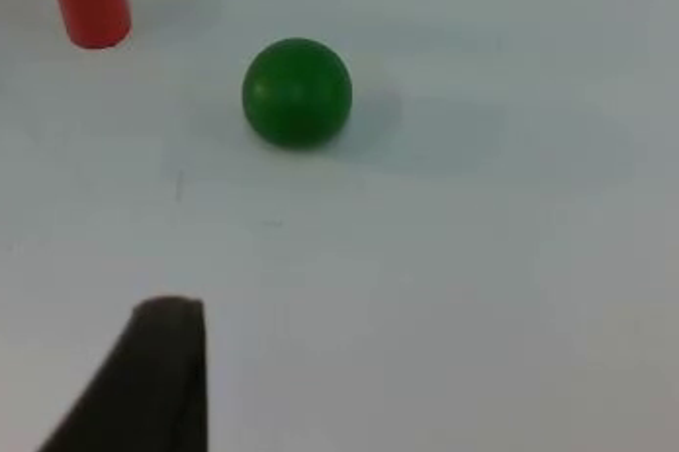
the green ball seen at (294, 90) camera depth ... 18in.
